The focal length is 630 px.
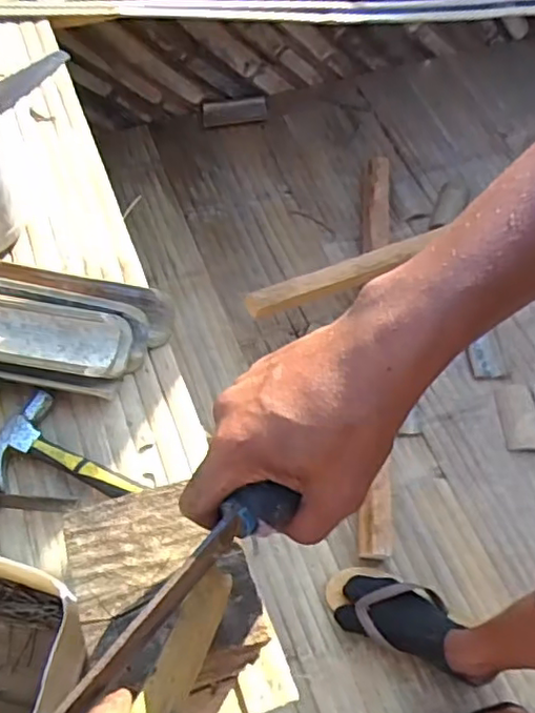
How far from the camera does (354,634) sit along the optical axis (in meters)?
1.03

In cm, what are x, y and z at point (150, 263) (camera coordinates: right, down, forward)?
(-25.3, -20.1, 135.1)

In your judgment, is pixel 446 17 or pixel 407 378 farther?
pixel 446 17

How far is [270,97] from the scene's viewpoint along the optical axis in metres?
1.67

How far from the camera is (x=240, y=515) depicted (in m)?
0.30

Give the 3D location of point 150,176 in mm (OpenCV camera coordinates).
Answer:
(-283, -434, 1507)

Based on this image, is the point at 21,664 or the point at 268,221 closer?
the point at 21,664

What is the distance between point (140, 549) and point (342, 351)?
0.18m

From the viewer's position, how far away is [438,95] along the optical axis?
1727 mm

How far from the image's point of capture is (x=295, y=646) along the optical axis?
101.1 centimetres

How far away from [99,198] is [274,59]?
0.94 metres

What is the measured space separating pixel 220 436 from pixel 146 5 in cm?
105.3

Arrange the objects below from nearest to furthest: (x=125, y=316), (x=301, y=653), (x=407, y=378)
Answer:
(x=407, y=378), (x=125, y=316), (x=301, y=653)

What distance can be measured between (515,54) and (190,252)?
1.12m

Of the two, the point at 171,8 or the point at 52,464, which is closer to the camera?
the point at 52,464

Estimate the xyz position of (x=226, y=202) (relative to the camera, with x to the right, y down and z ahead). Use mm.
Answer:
(-100, -366, 1504)

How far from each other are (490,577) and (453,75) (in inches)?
51.64

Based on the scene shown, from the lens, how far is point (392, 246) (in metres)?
1.34

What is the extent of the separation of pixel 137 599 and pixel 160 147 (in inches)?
53.85

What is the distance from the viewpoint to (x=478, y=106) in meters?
1.72

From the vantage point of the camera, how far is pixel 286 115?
5.389 ft

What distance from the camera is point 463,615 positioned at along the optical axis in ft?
3.47

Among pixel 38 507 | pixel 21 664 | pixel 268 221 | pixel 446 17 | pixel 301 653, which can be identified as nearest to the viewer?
pixel 21 664
